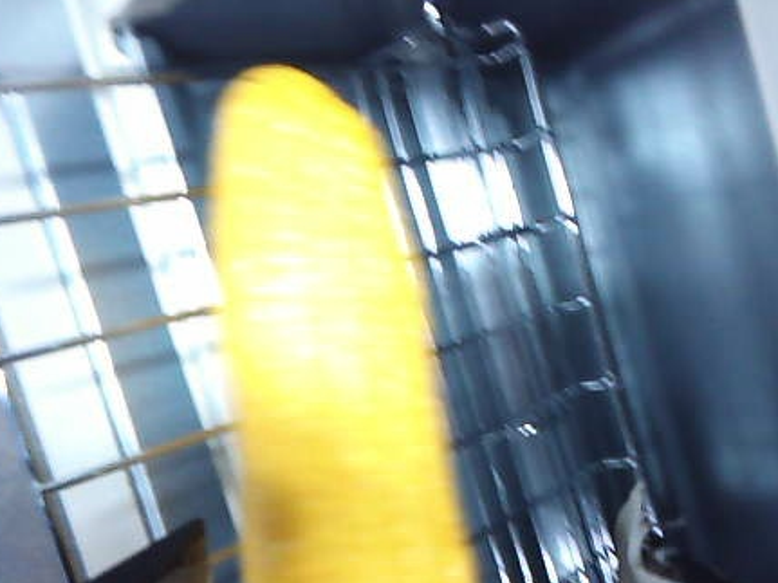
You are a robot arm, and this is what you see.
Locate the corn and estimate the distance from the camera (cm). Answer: (342, 551), 14.8 cm
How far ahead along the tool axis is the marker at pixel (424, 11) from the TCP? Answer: No marker in view, so I can't say.
